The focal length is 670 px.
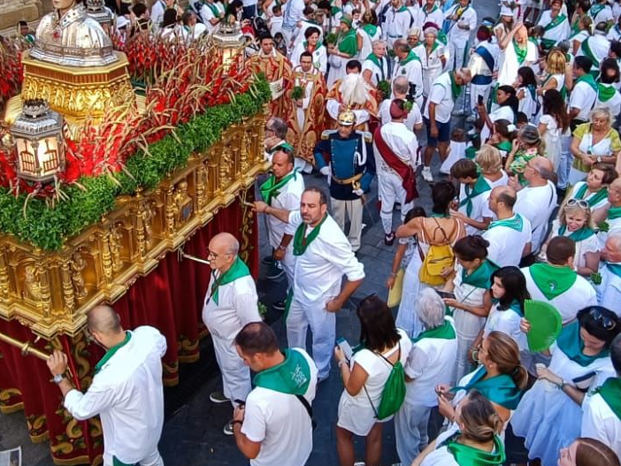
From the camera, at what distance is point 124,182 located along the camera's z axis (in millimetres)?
4429

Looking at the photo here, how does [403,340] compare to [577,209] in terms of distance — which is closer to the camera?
[403,340]

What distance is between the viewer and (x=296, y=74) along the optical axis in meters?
9.16

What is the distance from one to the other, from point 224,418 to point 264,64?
402 centimetres

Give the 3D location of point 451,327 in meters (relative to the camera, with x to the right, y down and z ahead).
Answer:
(0.92, 0.59, 4.57)

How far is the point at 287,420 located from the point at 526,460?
2612 mm

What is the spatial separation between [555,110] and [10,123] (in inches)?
237

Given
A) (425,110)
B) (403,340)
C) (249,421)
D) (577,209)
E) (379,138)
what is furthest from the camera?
(425,110)

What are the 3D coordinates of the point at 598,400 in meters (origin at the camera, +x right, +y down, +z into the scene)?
(1.65, 0.93, 4.11)

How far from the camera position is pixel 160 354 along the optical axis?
4.13 meters

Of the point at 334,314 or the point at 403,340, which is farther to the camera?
the point at 334,314

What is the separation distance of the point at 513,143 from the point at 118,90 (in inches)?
165

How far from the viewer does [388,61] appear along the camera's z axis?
36.8 feet

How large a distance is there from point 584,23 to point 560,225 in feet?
19.9

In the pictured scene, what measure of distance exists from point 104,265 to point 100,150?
2.65ft

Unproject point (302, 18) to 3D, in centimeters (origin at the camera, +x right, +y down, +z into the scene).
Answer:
(-14, -398, 1188)

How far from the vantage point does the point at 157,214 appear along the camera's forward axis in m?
5.18

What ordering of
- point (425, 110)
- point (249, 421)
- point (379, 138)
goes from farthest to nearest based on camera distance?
point (425, 110), point (379, 138), point (249, 421)

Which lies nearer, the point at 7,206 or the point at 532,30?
the point at 7,206

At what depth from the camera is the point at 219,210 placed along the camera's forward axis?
618 centimetres

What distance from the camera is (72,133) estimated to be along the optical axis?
480 centimetres

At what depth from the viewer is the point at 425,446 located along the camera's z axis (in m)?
5.33

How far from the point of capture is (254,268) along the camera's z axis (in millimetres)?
7242
